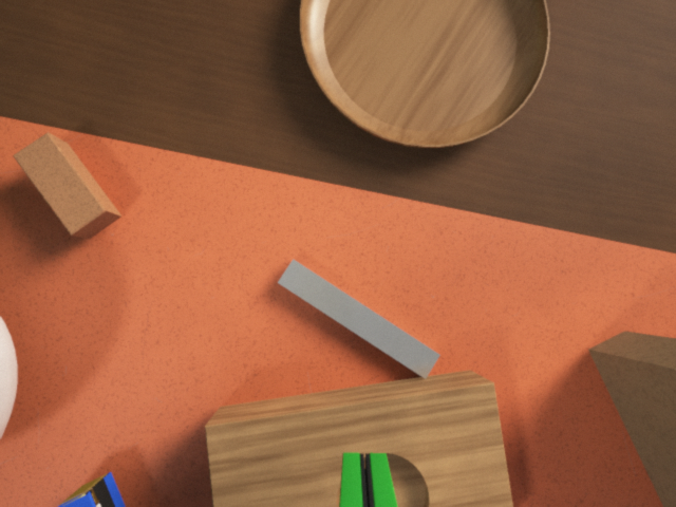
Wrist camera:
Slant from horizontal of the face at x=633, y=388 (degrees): 90
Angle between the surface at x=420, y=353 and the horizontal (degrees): 0
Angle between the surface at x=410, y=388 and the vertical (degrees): 0
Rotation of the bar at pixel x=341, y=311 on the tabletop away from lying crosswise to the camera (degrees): 33
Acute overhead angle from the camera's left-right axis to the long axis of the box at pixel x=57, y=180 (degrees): 53
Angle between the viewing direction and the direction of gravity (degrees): 6
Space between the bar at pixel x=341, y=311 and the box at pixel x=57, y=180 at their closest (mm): 100
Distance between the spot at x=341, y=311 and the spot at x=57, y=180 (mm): 172
